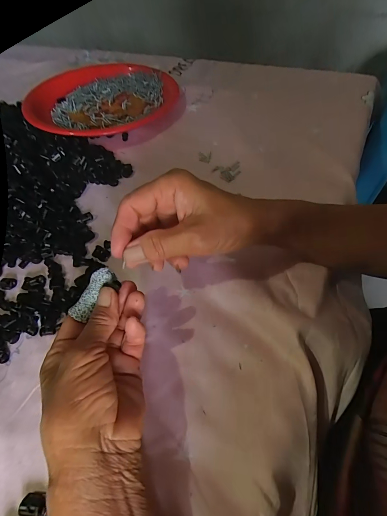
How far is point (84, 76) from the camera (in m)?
0.479
